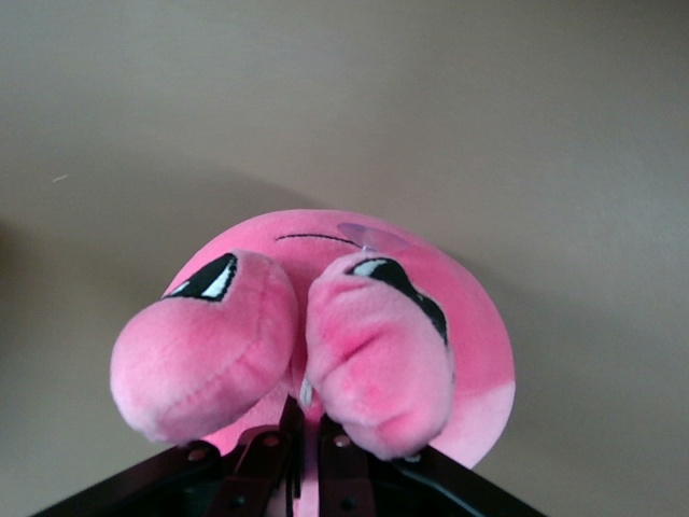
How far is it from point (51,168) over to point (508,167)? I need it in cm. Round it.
around 35 centimeters
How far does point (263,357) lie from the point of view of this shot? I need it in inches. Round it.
around 5 inches
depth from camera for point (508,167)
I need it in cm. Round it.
around 30 centimeters
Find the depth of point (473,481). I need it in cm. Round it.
around 10 centimeters
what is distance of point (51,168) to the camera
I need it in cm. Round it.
around 32 centimeters
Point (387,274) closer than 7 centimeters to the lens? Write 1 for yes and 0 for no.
0
